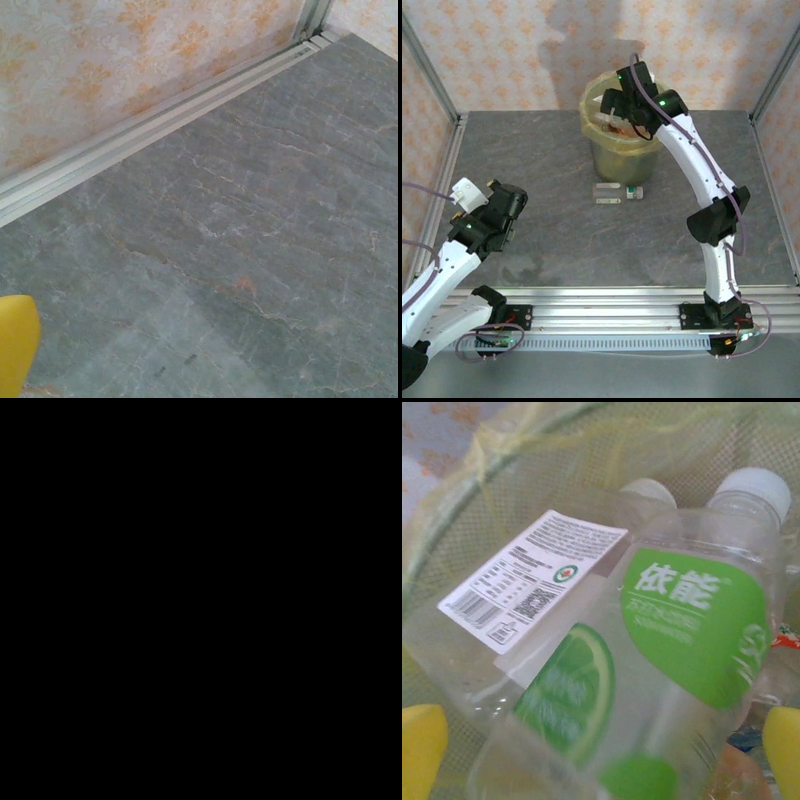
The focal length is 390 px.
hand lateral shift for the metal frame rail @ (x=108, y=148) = 12.3 centimeters to the left
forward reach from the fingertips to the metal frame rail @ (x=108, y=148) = 29.7 centimeters
